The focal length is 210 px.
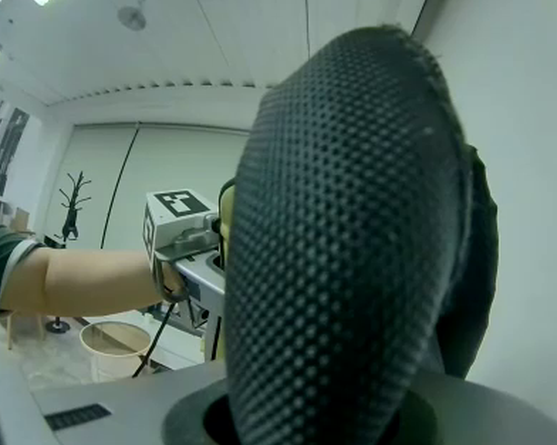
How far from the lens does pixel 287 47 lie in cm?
171.0

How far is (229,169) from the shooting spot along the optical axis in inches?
84.31

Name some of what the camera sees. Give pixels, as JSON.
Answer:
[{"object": "black mesh shoulder strap", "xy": [337, 313]}]

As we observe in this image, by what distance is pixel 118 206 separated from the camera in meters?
2.44

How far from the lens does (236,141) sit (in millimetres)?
2218
